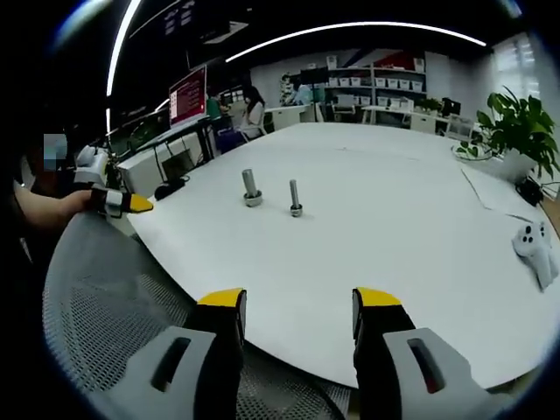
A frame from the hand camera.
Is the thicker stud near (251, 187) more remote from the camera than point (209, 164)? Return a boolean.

false

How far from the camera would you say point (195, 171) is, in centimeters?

62 cm

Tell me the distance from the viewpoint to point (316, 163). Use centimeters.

49 cm

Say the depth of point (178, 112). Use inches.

28 in

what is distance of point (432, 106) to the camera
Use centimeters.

220 cm

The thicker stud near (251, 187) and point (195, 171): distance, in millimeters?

416 mm

